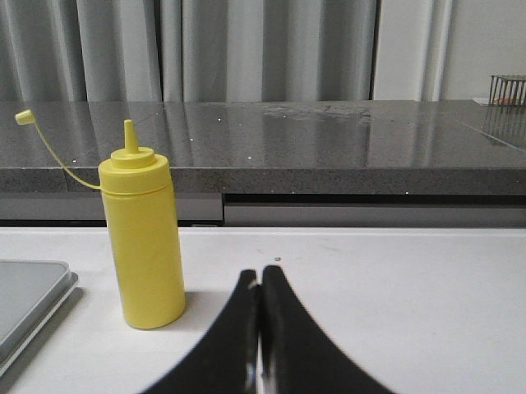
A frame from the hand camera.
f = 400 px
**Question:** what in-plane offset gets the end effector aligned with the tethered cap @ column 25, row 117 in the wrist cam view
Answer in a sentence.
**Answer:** To face the tethered cap @ column 25, row 117 head-on, the hand should translate 183 millimetres to the left and 11 millimetres up.

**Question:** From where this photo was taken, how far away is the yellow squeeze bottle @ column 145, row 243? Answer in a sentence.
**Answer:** Seen from the camera, the yellow squeeze bottle @ column 145, row 243 lies at a depth of 364 millimetres.

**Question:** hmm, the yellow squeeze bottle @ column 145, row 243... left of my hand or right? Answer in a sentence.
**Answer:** To reach the yellow squeeze bottle @ column 145, row 243, the hand has to go left.

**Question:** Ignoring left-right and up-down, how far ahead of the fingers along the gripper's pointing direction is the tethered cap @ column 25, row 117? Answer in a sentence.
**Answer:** For the fingertips to be even with the tethered cap @ column 25, row 117, the arm must advance 211 millimetres.

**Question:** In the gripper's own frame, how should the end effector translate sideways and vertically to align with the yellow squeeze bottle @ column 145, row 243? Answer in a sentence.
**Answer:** The alignment correction needed for the yellow squeeze bottle @ column 145, row 243 in the gripper's own frame is 108 millimetres to the left and 104 millimetres down.

